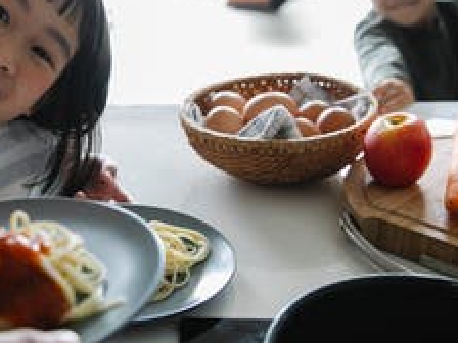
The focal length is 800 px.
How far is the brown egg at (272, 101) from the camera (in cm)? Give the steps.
Opposite edges: (242, 113), (295, 102)
Real size ≈ 8.3 cm
Size in the image = √((295 − 242)² + (113 − 102)²) = 54 px
Depth = focal length × real size / size in the image = 800 × 8.3 / 54 = 123.0 cm
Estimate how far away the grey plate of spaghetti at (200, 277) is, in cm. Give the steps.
Opposite edges: (141, 203), (141, 324)
Real size ≈ 13.7 cm
Size in the image = 324 − 203 = 121 px
Depth = focal length × real size / size in the image = 800 × 13.7 / 121 = 90.6 cm
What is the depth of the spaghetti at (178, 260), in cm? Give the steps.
Opposite edges: (158, 220), (158, 301)
Real size ≈ 9.5 cm
Size in the image = 301 − 220 = 81 px
Depth = focal length × real size / size in the image = 800 × 9.5 / 81 = 93.8 cm
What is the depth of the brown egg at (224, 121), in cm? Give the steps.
Opposite edges: (204, 120), (243, 120)
Real size ≈ 5.8 cm
Size in the image = 243 − 204 = 39 px
Depth = focal length × real size / size in the image = 800 × 5.8 / 39 = 119.0 cm
